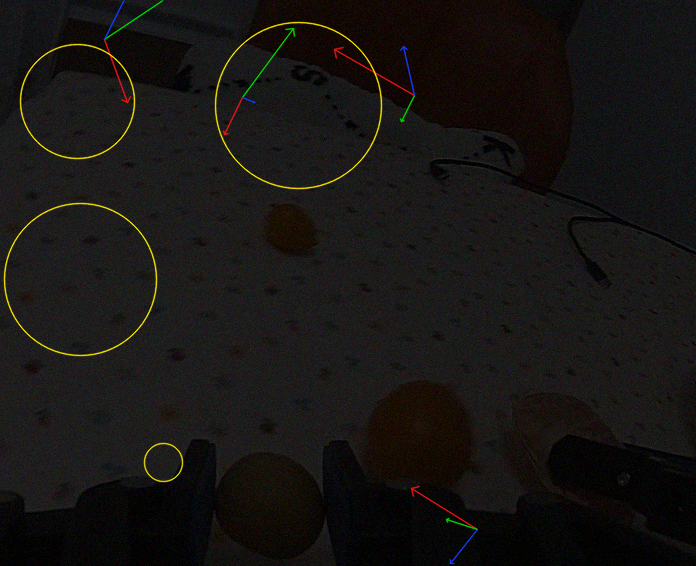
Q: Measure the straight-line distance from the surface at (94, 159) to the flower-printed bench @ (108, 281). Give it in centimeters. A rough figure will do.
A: 11
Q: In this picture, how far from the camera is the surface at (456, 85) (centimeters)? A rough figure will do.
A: 91
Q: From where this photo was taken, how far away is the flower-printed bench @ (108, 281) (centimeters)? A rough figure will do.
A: 26
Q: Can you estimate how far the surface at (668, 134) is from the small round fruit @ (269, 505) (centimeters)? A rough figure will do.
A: 150
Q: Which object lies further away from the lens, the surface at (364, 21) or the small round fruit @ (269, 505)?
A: surface at (364, 21)
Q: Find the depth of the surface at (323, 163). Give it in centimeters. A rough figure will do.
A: 46
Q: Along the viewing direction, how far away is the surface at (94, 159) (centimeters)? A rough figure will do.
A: 34
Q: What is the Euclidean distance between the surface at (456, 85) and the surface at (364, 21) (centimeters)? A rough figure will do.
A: 16
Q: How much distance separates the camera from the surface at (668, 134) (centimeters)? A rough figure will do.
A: 135
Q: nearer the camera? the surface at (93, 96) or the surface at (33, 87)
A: surface at (93, 96)
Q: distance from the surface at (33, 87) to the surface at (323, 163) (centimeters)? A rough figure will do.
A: 122
